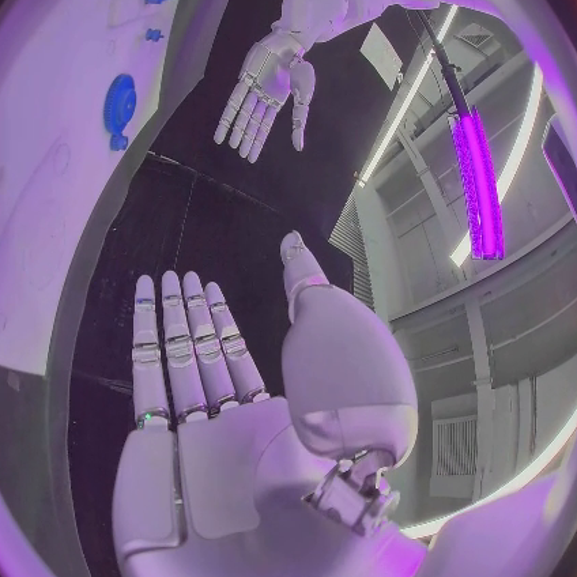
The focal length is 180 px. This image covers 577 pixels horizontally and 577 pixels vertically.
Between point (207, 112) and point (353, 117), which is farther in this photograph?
point (353, 117)

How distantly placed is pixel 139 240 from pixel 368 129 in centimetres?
127.4

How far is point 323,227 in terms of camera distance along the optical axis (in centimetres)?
121.0

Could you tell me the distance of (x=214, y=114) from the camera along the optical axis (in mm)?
656

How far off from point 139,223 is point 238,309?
20.48 inches

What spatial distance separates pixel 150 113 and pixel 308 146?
830 mm

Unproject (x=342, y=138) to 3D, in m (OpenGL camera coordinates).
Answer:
(0.315, 0.679, -0.891)

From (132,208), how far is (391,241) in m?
3.05

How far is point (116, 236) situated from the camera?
506 millimetres

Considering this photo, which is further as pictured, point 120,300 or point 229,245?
point 229,245

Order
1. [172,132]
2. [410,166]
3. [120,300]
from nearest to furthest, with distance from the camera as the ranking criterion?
[120,300] → [172,132] → [410,166]

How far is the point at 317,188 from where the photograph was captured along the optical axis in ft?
3.39

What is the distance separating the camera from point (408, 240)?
96.11 inches

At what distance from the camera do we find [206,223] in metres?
0.77

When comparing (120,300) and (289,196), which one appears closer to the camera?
(120,300)

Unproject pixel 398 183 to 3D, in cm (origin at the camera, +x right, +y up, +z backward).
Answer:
(178.9, 135.7, -251.5)

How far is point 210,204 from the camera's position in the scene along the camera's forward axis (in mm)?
803

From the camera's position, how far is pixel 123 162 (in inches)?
7.37

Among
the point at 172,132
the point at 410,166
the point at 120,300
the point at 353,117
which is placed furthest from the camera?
the point at 410,166

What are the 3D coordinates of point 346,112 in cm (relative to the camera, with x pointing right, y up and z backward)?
(33.1, 77.0, -81.1)

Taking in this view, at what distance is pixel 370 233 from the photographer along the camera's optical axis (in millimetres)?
2169

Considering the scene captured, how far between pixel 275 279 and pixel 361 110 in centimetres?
91.7

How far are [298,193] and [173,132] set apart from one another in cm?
71.7
